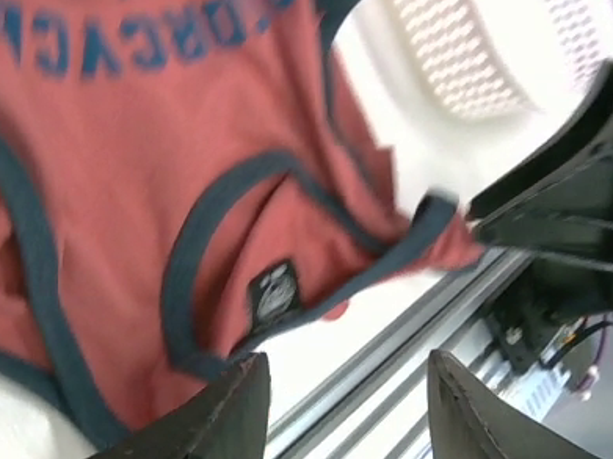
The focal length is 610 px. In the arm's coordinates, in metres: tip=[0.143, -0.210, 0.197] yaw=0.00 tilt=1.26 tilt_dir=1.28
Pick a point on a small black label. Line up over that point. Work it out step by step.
Small black label: pixel (273, 292)
Where the gripper would land: (93, 407)
Error right in the image ≈ 0.092 m
Error up in the image ≈ 0.070 m
Image right, in the arm's axes = (cos(yaw), sin(yaw)) = (cos(0.00), sin(0.00)) = (1.000, 0.000)
Image up, in the arm's axes = (-sin(yaw), cos(yaw)) = (0.000, 1.000)
Move = error right × image right + error up × image up = 0.092 × (1.000, 0.000) + 0.070 × (0.000, 1.000) = (0.092, 0.070) m
Target = tip + move = (0.143, -0.210) + (0.092, 0.070) = (0.235, -0.140) m
Length of the move = √(0.092² + 0.070²) = 0.116 m
Already lined up (within 0.02 m)? 0.116 ≥ 0.02, so no
